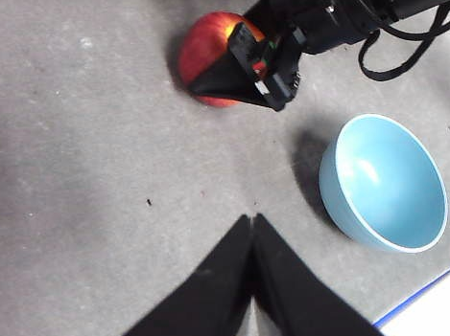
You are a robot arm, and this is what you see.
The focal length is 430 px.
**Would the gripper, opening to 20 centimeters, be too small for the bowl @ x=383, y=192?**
no

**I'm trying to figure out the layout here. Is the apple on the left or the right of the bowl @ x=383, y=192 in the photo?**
left

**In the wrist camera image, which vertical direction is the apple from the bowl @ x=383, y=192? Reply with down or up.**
up

